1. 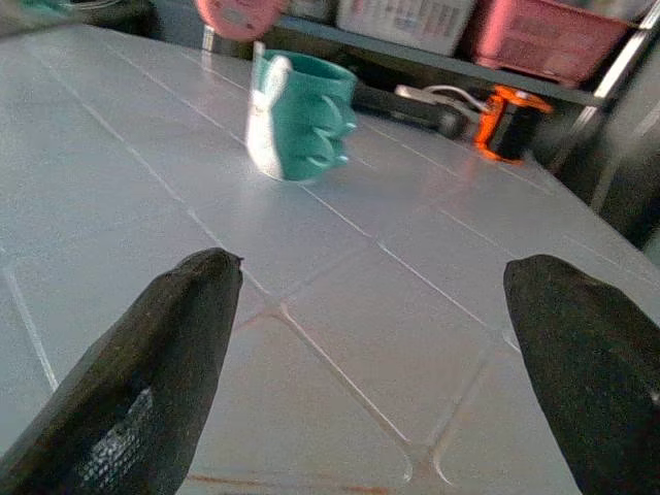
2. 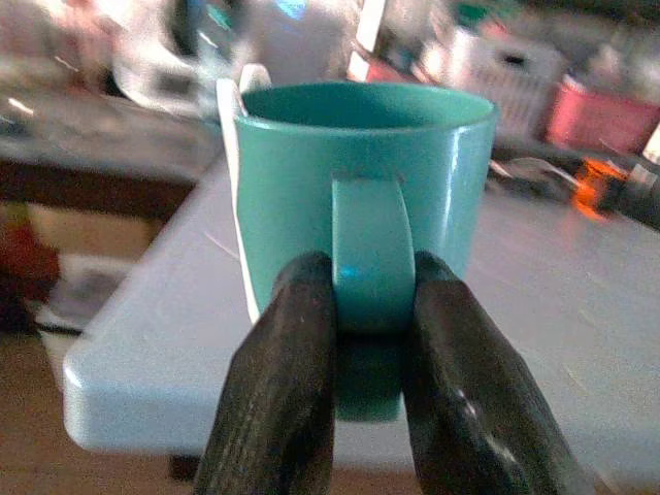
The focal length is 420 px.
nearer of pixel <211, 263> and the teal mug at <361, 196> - the teal mug at <361, 196>
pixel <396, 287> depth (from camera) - 7.4 centimetres
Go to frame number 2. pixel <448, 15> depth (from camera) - 96.8 centimetres
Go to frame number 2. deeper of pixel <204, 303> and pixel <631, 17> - pixel <631, 17>
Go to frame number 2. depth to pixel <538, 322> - 33.9 centimetres
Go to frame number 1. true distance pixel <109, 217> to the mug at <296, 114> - 15.4 centimetres
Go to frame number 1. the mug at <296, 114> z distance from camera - 32.4 centimetres
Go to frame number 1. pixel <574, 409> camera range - 7.4 centimetres
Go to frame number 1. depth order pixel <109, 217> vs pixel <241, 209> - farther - pixel <241, 209>
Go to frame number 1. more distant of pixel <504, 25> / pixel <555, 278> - pixel <504, 25>
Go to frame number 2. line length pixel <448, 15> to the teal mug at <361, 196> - 105.8 centimetres
